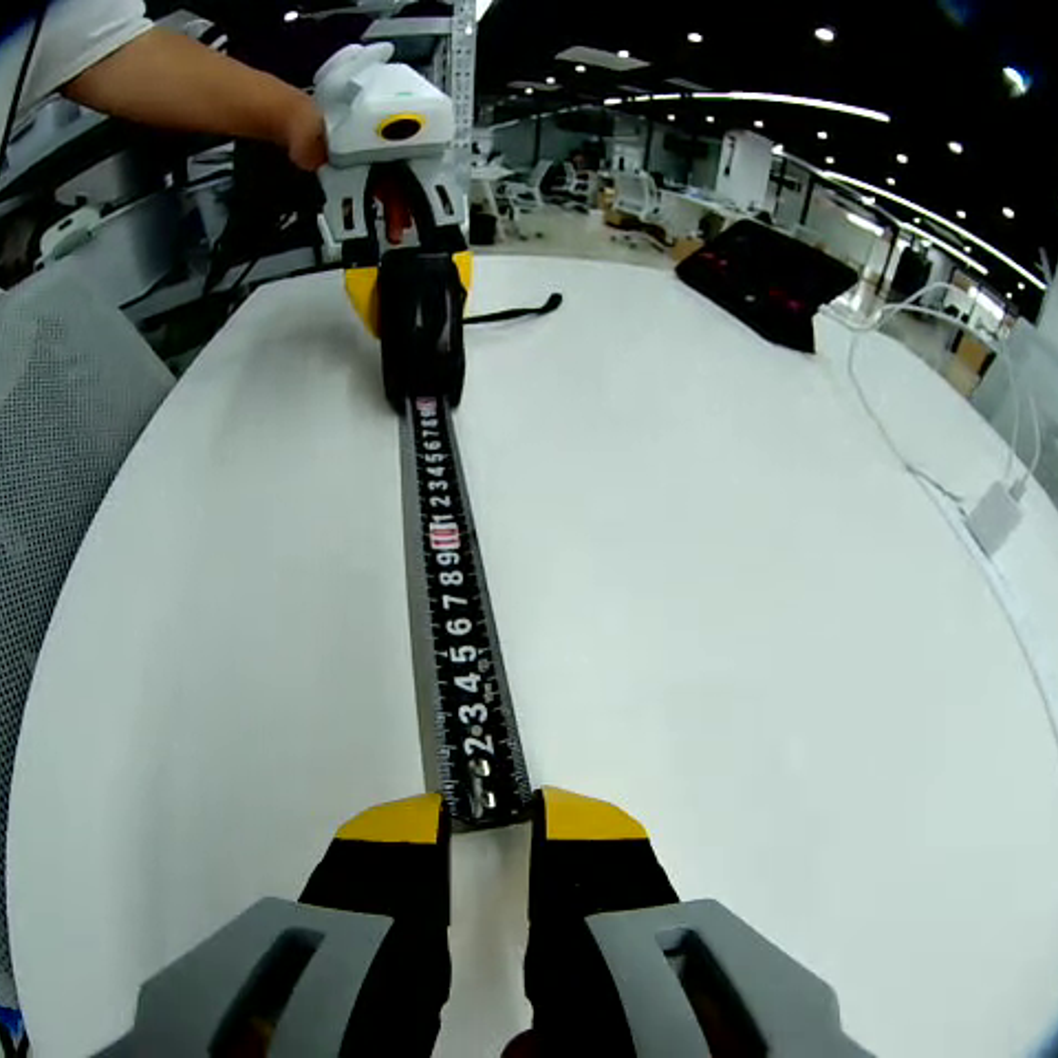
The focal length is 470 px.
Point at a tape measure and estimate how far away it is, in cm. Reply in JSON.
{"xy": [474, 761], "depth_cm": 12.1}
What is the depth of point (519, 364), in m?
0.293
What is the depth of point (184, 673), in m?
0.143
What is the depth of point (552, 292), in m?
0.405
